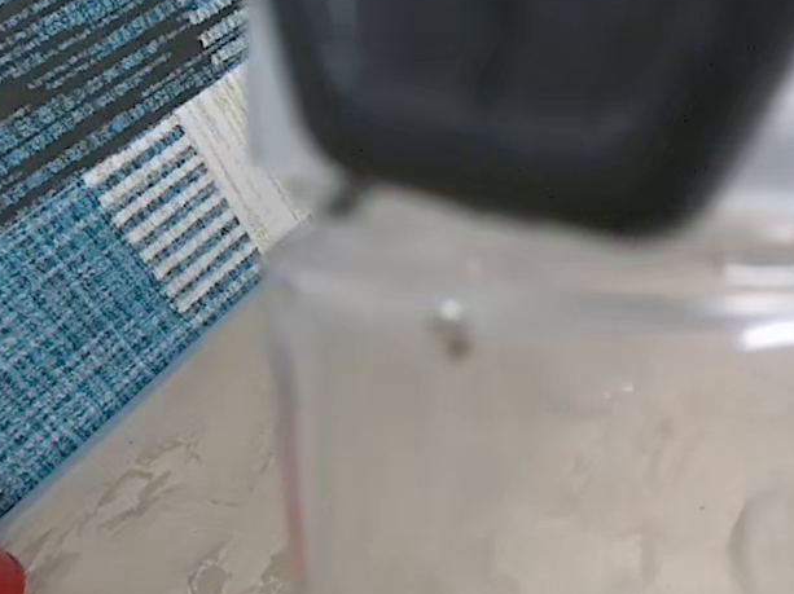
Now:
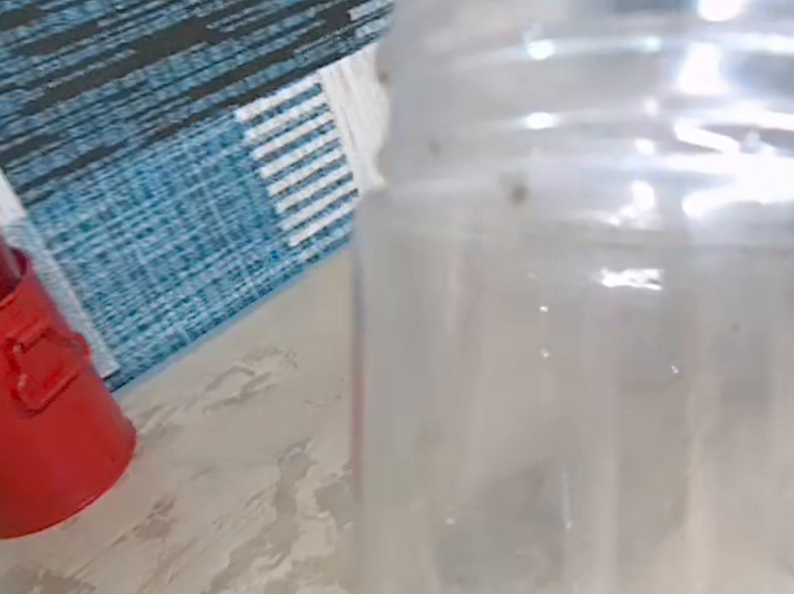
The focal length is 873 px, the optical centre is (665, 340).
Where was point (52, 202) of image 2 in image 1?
out of view
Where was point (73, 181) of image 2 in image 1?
out of view
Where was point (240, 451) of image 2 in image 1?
[138, 579]
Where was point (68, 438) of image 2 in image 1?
out of view
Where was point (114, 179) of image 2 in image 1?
out of view
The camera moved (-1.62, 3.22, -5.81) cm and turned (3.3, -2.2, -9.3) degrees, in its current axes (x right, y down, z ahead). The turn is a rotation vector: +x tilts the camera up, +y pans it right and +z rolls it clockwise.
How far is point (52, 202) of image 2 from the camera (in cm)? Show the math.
Same point in image 1: out of view, so can't triangulate
Depth by eye ≈ 52.9 cm
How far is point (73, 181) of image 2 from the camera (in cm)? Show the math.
Same point in image 1: out of view, so can't triangulate
Depth by eye ≈ 53.3 cm
